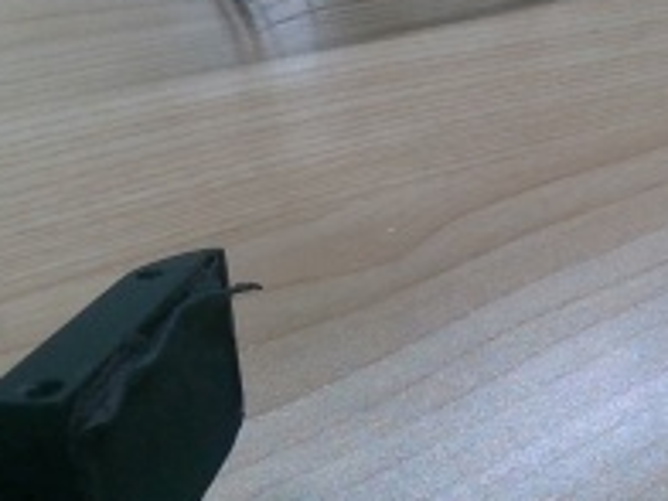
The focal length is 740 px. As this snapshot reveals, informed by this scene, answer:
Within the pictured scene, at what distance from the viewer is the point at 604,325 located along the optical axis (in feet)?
0.479

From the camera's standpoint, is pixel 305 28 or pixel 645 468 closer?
pixel 645 468

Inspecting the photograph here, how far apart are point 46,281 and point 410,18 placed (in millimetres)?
117

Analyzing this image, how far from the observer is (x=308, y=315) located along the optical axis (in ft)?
0.495

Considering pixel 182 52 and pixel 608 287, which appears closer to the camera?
pixel 608 287

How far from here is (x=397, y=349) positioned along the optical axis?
14.5 cm

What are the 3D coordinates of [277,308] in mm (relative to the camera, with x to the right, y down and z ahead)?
(-11, 12, 152)

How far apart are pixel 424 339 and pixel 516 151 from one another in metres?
0.059

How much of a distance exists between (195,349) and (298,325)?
0.056 m

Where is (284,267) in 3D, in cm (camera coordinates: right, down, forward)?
(-0.9, 0.4, 15.9)

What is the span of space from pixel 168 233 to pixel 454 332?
0.209ft

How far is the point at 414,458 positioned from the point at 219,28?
0.424 feet

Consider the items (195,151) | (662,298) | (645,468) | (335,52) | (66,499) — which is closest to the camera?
(66,499)

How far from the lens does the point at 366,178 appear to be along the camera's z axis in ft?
0.569

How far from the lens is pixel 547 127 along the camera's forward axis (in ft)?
0.599

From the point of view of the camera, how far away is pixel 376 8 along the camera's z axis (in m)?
0.213

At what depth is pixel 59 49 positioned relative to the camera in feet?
0.664

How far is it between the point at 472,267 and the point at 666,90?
84mm

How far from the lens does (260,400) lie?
0.140 m

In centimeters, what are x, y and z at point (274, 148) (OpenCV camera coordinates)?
(-1.3, -2.3, 18.0)

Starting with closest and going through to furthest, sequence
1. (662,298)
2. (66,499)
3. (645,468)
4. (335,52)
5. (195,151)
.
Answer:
1. (66,499)
2. (645,468)
3. (662,298)
4. (195,151)
5. (335,52)

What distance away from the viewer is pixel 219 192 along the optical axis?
6.77 inches

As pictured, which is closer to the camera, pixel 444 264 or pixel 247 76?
pixel 444 264
